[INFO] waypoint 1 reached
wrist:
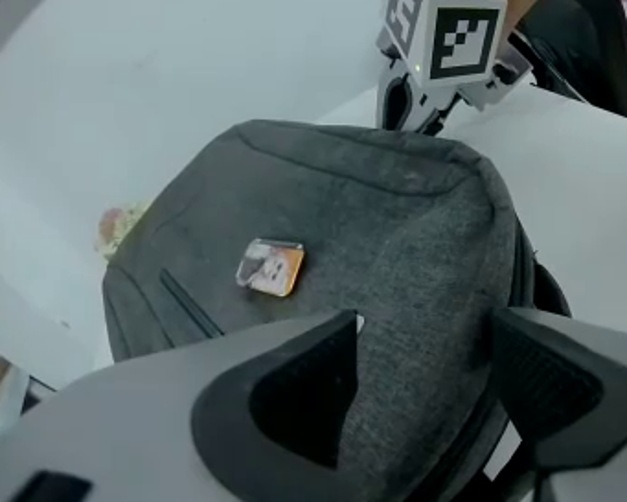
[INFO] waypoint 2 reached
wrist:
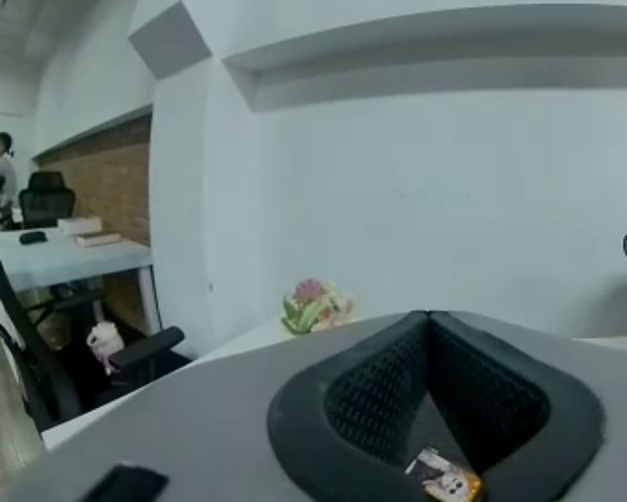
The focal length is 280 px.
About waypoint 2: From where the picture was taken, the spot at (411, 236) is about 73 cm away.
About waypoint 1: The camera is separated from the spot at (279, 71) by 60 cm.
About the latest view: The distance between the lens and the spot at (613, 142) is 36 cm.
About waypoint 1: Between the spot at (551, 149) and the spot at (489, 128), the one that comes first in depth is the spot at (551, 149).
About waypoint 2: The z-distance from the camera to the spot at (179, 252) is 102 cm.
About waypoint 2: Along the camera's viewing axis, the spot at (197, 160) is 88 cm out.
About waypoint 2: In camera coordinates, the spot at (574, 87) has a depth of 38 cm.
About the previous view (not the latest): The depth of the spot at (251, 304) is 24 cm.
